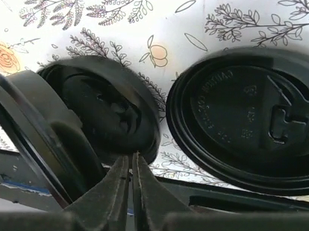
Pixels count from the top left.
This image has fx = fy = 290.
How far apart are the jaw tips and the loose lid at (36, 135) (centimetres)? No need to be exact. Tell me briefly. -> 5 centimeters in a straight line.
